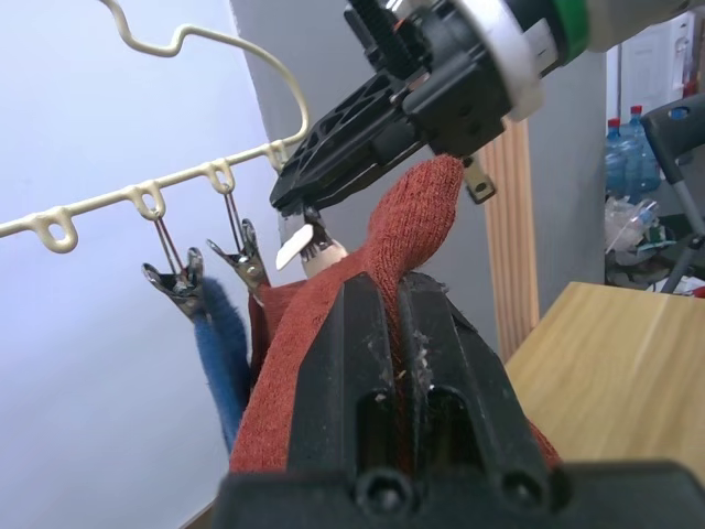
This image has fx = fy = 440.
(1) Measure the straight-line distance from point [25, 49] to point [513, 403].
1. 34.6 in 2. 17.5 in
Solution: 1
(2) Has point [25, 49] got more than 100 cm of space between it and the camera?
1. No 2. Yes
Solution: 1
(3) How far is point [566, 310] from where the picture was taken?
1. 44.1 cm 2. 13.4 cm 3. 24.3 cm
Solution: 1
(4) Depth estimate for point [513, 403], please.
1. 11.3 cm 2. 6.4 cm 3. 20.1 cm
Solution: 2
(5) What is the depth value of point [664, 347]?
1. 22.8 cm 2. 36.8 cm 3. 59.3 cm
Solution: 2
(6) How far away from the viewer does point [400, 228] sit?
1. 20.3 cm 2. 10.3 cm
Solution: 2
